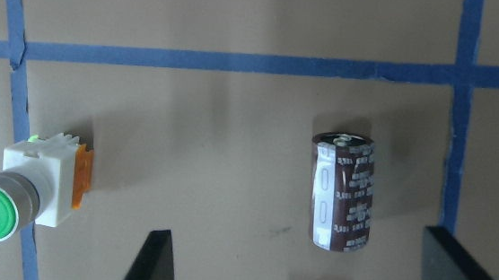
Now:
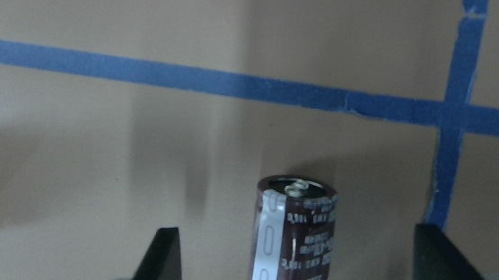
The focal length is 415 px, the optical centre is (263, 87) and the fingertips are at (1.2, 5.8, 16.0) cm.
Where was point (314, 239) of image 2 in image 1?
[359, 175]
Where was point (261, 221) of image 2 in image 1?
[318, 165]
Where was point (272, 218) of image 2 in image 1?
[326, 162]
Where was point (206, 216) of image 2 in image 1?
[274, 168]
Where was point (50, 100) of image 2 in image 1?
[146, 89]
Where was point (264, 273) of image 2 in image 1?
[323, 204]
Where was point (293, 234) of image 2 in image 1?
[343, 172]
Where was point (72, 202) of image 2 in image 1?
[170, 165]
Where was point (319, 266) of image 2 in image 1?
[364, 196]
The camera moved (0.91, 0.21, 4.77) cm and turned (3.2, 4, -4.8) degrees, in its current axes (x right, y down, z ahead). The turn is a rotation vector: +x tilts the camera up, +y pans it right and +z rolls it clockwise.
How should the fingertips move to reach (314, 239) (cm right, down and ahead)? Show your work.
Same point in image 1: (359, 175)
Lens distortion: small
Corrected for the turn = (359, 175) rotated by (-3.2, -4, 4.8) degrees = (321, 205)
Disparity in y = 205 − 239 = -34 px
Pixels from centre = 205 − 87 = 118 px
Depth = (focal length × move down − pixels from centre × move ahead) / disparity = (415 × 0.21 − 118 × 4.77) / (-34) = (87.15 − 562.86) / (-34) = -475.71 / (-34) = 14.0 cm
Right of the camera = (x − centre x) × depth / focal length = (314 − 263) × 14.0 / 415 = 1.7 cm
Down from the camera = (y − centre y) × depth / focal length = (239 − 87) × 14.0 / 415 = 5.1 cm
From the fingertips = (right, down, depth) − fingertips = (1.7, 5.1, 14.0) − (1.2, 5.8, 16.0) = (0.5, -0.7, -2.0) cm
Would the fingertips close on that exact spot? yes
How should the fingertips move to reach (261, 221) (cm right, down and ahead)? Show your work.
Same point in image 1: (318, 165)
Lens distortion: small
Corrected for the turn = (318, 165) rotated by (-3.2, -4, 4.8) degrees = (282, 192)
Disparity in y = 192 − 221 = -29 px
Pixels from centre = 192 − 87 = 105 px
Depth = (focal length × move down − pixels from centre × move ahead) / disparity = (415 × 0.21 − 105 × 4.77) / (-29) = (87.15 − 500.85) / (-29) = -413.7 / (-29) = 14.3 cm
Right of the camera = (x − centre x) × depth / focal length = (261 − 263) × 14.3 / 415 = -0.1 cm
Down from the camera = (y − centre y) × depth / focal length = (221 − 87) × 14.3 / 415 = 4.6 cm
From the fingertips = (right, down, depth) − fingertips = (-0.1, 4.6, 14.3) − (1.2, 5.8, 16.0) = (-1.3, -1.2, -1.7) cm
Would the fingertips close on that exact spot? maybe
